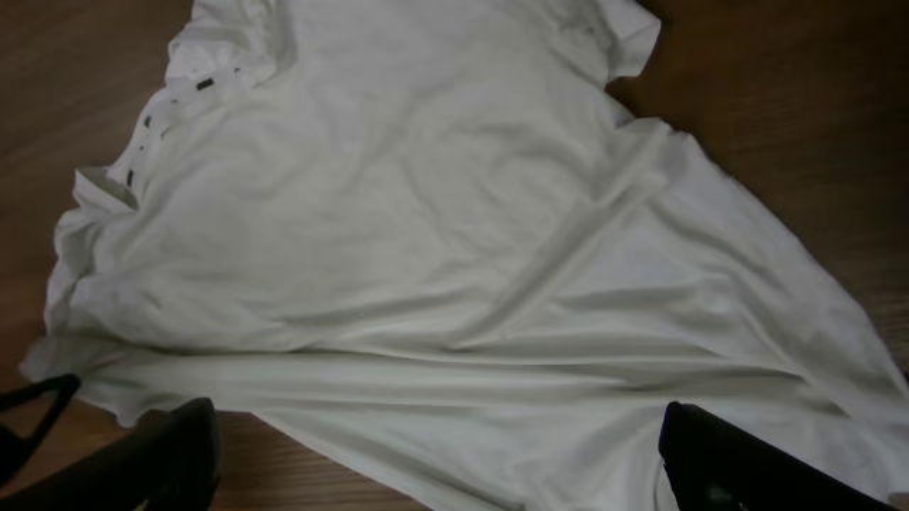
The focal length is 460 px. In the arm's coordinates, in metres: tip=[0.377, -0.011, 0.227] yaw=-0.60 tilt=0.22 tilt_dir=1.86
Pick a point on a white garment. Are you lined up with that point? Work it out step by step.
White garment: at (395, 250)
Spot straight below the gripper: (511, 207)
Gap right in the image ≈ -0.086 m
Gap up in the image ≈ -0.036 m
Image right, in the arm's axes = (cos(yaw), sin(yaw)) = (cos(-0.60), sin(-0.60)) = (0.825, -0.565)
Image up, in the arm's axes = (-sin(yaw), cos(yaw)) = (0.565, 0.825)
Move = gap right · image right + gap up · image up = -0.086 · (0.825, -0.565) + (-0.036) · (0.565, 0.825) = (-0.091, 0.019) m
Target = tip + move = (0.377, -0.011) + (-0.091, 0.019) = (0.286, 0.008) m
Distance to move = √((-0.091)² + 0.019²) = 0.093 m
Lined up (within 0.02 m)? 0.093 ≥ 0.02, so no
